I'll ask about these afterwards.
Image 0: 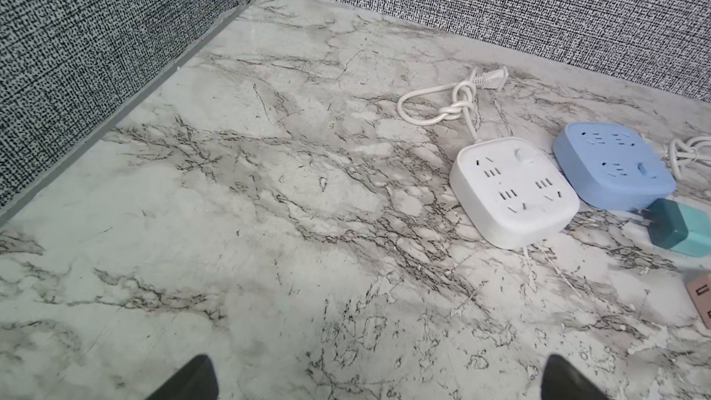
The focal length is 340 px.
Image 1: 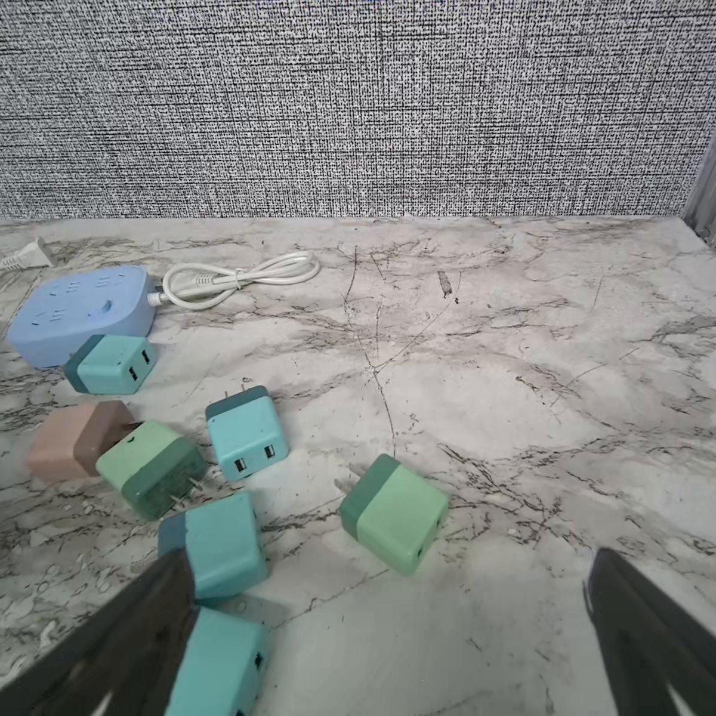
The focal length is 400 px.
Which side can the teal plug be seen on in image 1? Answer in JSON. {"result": "left"}
